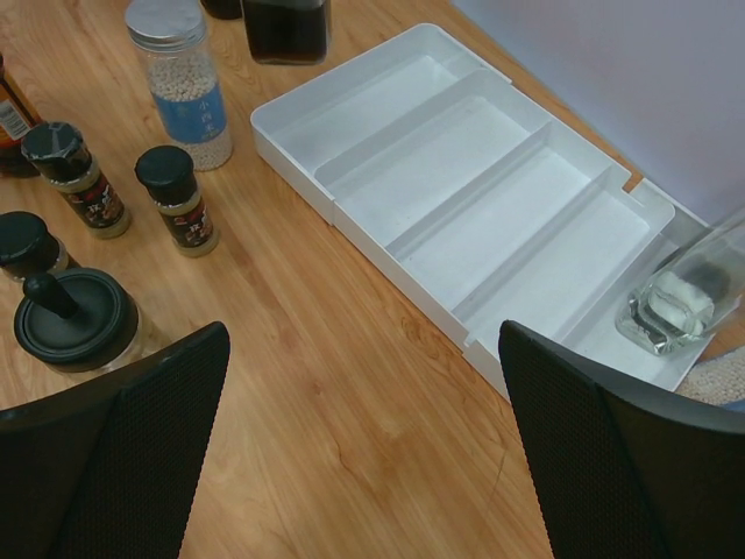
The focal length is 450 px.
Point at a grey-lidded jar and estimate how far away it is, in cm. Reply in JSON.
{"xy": [167, 28], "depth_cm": 33.4}
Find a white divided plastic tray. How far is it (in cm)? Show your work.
Position in the image: (497, 218)
Endpoints: (351, 60), (677, 383)
Size in pixels = √((677 − 351)² + (383 − 60)²) = 459 px
Actual size ≈ 44.9 cm
Distance = focal length × actual size ÷ size in pixels = 450 × 44.9 ÷ 459 = 44.0 cm
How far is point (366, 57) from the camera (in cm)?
50.9
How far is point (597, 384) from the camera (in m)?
0.09
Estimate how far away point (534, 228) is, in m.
0.46
